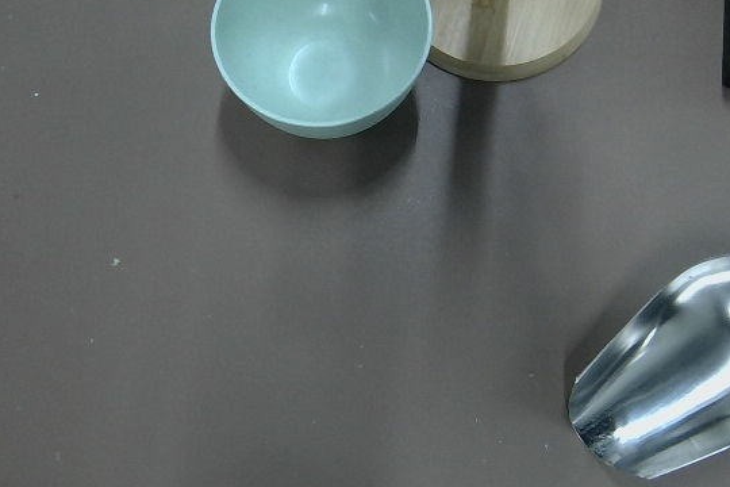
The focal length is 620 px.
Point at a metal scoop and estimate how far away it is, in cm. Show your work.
Location: (696, 378)
Opposite edges: (660, 291), (727, 447)
Size in the image = sqrt((727 - 660)**2 + (447 - 291)**2) = 170 px
Physical size ~ 9.3 cm
Distance = focal length * physical size / size in the image = 620 * 9.3 / 170 = 33.9 cm
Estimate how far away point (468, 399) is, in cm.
38.1
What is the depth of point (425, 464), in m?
0.37
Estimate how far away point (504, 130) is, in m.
0.42
